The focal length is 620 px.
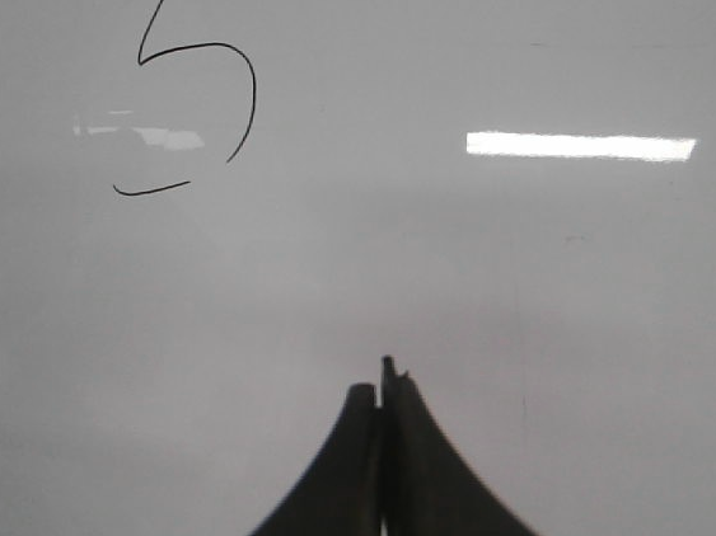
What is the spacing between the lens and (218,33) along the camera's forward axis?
371mm

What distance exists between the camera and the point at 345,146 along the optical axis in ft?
1.168

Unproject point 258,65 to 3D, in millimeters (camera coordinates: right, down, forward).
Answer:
(-58, -118, 366)

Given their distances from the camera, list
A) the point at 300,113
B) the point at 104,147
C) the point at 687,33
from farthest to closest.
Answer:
the point at 104,147, the point at 300,113, the point at 687,33

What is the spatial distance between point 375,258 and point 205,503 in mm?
183

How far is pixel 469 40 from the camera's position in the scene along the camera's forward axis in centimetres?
33.5

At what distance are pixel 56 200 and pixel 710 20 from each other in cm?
38.7

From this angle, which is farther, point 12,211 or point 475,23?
point 12,211

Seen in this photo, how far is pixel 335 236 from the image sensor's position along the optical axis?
14.16 inches

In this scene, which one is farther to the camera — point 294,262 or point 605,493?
point 294,262

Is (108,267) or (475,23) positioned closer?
(475,23)

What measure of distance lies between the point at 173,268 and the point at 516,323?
8.13 inches

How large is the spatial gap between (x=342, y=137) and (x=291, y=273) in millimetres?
84

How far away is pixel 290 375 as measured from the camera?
0.368 metres

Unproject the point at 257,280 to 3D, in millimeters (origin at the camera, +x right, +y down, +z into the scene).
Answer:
(-59, 7, 372)

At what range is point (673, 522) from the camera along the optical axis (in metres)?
0.315

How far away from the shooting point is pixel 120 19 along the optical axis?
0.387 metres

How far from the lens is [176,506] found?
0.393 meters

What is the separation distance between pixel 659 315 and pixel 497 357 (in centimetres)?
8.4

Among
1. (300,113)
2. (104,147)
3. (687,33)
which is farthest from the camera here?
(104,147)

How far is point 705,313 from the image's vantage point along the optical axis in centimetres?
31.2

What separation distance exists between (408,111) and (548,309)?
0.433 feet

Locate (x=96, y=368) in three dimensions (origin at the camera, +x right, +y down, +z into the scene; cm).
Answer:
(-16.5, 6.4, 40.4)
